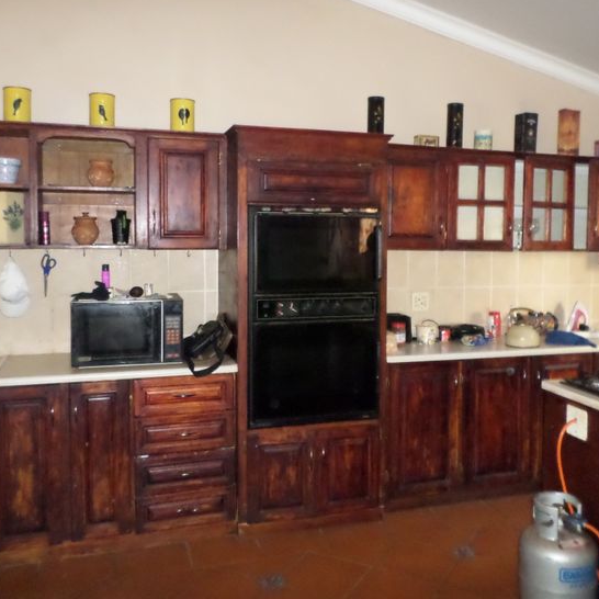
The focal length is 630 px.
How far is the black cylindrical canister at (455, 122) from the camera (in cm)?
387.6
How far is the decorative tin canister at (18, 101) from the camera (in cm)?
311.9
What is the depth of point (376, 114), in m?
3.676
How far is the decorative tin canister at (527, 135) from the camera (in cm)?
408.7
